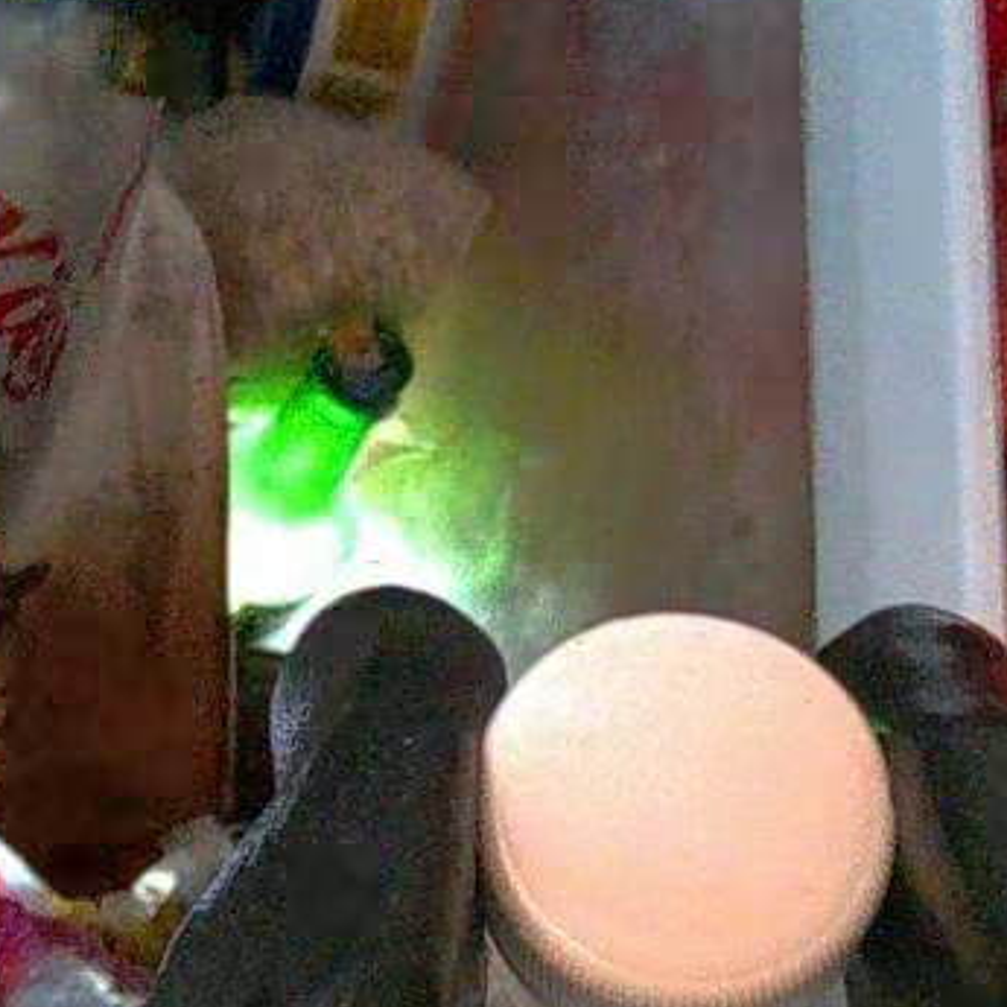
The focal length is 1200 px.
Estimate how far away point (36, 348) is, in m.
0.34
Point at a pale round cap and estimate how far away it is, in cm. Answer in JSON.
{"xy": [687, 812], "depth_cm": 7.6}
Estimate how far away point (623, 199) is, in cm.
27.9
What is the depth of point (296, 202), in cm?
36.7
